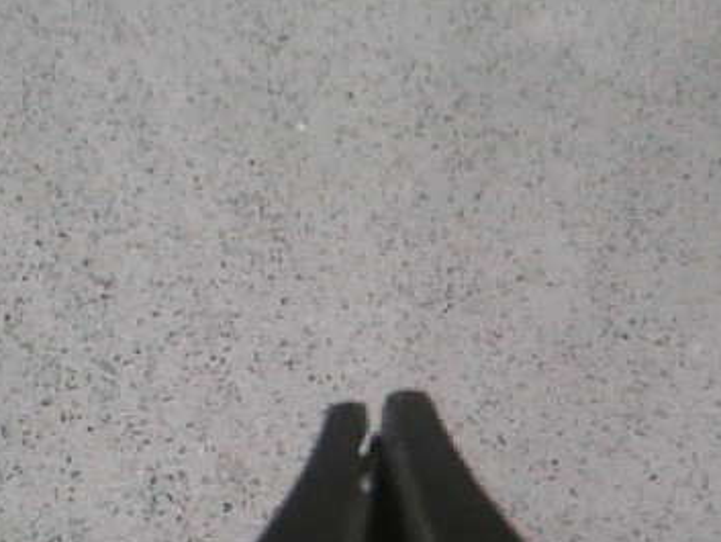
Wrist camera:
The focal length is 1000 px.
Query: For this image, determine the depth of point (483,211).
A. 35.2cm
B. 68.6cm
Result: A
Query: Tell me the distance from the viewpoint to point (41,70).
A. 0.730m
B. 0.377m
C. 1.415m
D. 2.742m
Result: B
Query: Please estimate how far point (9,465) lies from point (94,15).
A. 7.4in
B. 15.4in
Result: A
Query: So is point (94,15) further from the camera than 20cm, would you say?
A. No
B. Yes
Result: B
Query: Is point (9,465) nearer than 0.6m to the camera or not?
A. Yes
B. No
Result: A
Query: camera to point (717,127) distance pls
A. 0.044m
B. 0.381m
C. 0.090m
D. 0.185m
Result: B
